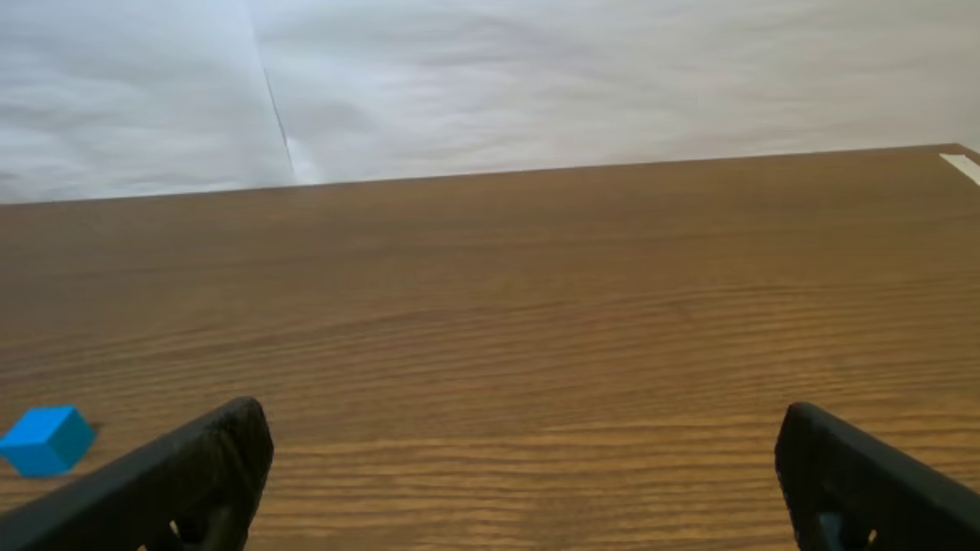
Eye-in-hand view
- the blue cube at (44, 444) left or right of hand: Left.
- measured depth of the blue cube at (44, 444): 11.4 inches.
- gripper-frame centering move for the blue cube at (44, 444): Left 10.3 inches; down 5.9 inches.
